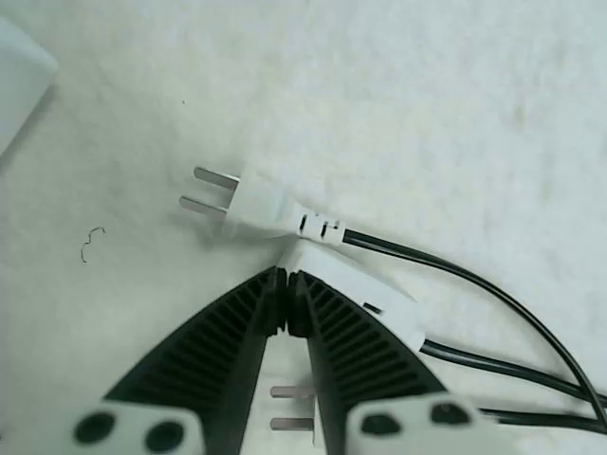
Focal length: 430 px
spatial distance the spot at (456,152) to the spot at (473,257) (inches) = 1.6
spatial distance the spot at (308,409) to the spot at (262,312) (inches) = 2.7
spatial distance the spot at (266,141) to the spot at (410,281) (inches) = 2.9
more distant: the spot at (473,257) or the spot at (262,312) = spot at (473,257)
